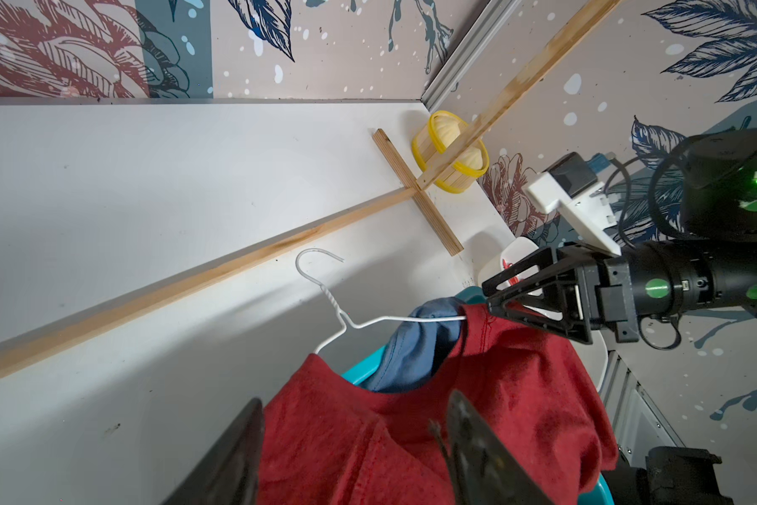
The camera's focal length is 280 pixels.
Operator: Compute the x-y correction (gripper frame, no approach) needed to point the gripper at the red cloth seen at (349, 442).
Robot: 0.001 m to the left and 0.092 m down.
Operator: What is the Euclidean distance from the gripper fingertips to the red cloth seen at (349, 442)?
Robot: Approximately 0.101 m.
